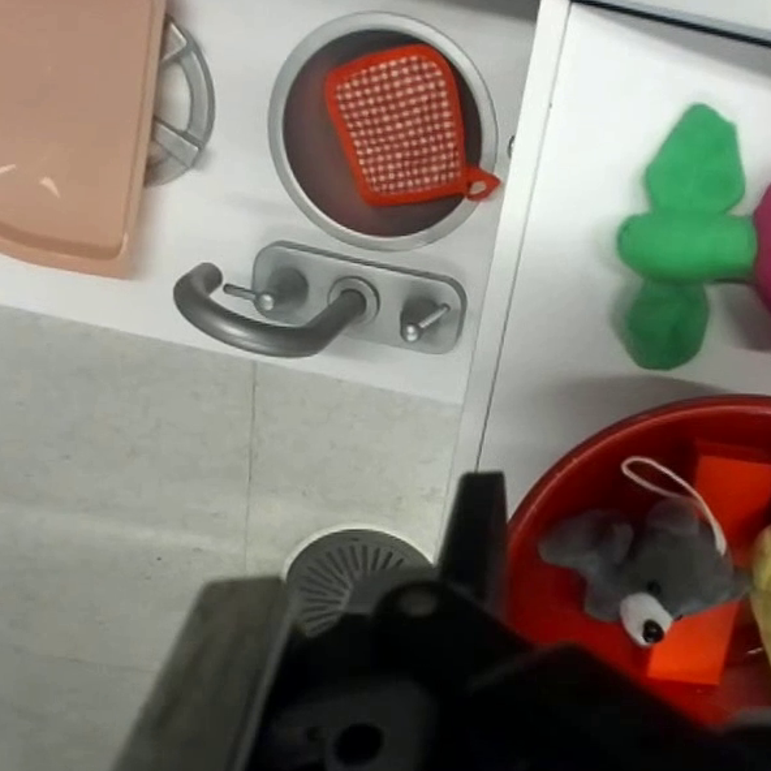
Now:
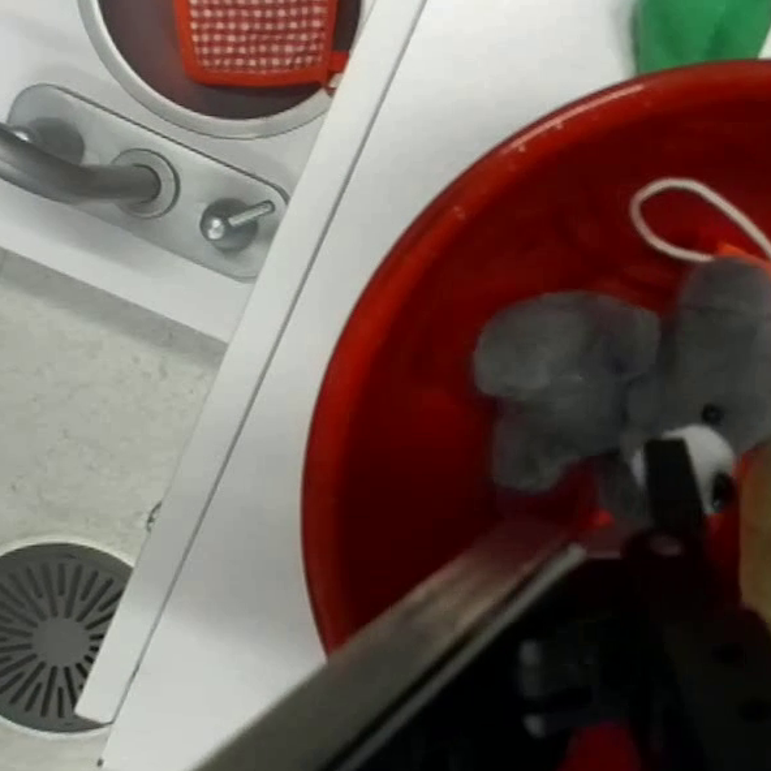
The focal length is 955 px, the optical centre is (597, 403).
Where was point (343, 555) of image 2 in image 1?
hidden
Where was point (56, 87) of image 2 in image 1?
[279, 244]
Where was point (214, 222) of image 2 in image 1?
[409, 328]
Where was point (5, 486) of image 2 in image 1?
[298, 493]
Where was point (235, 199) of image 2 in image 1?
[420, 298]
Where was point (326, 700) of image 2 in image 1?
on the gripper
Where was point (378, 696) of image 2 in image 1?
on the gripper
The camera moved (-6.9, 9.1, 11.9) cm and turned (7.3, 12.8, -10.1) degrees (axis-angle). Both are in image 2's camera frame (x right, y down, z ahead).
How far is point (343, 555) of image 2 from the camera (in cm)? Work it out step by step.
In image 1: hidden, so can't triangulate
Estimated depth: about 16.9 cm
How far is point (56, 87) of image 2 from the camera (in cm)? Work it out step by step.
In image 1: (279, 244)
Lens distortion: small
Corrected for the turn = (279, 244) rotated by (-7.3, -12.8, 10.1) degrees = (54, 279)
Shift in y = 279 - 87 = 192 px
Pixels from centre = 279 - 403 = -124 px
Depth = (focal length * move down - pixels from centre * move ahead) / shift = (955 * 9.1 - (-124) * 11.9) / 192 = (8690.5 - (-1475.6)) / 192 = 10166.1 / 192 = 52.9 cm
